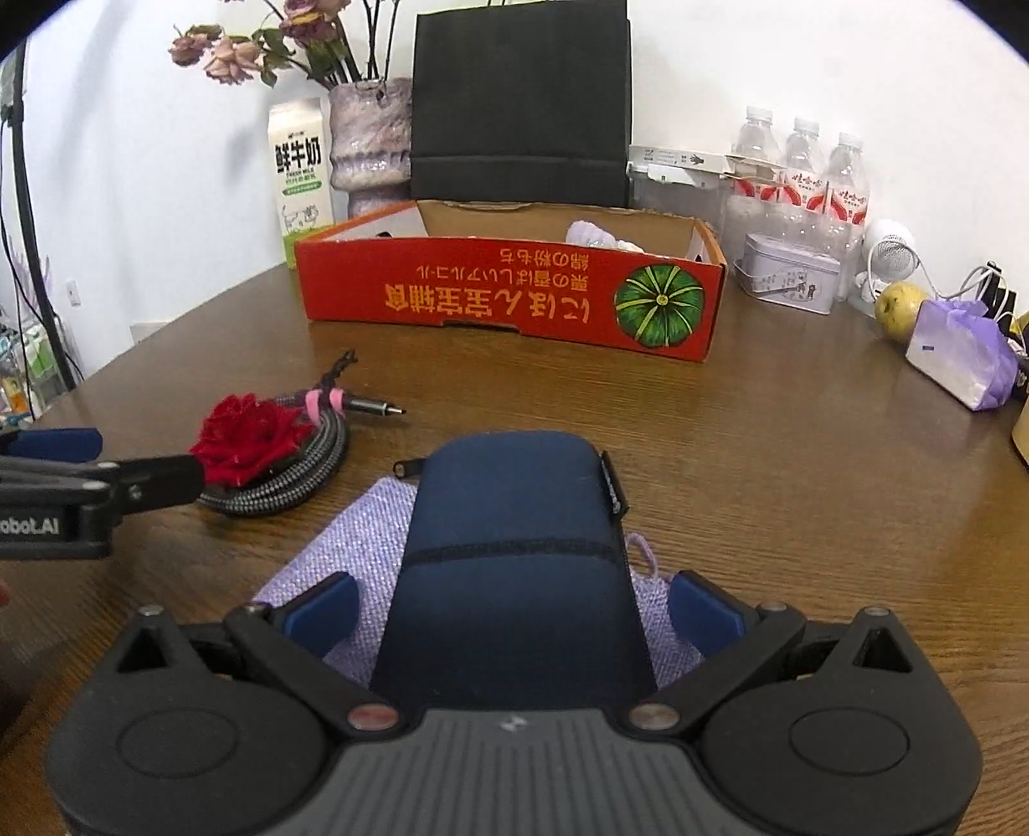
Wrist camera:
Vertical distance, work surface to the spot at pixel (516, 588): 4 cm
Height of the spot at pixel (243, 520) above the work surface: 0 cm
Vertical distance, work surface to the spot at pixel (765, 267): 4 cm
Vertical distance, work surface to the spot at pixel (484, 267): 5 cm
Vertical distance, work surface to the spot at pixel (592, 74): 22 cm
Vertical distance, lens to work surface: 13 cm
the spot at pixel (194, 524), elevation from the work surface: 0 cm
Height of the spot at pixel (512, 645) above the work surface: 4 cm
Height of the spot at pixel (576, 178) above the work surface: 10 cm
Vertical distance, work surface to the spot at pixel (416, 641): 3 cm
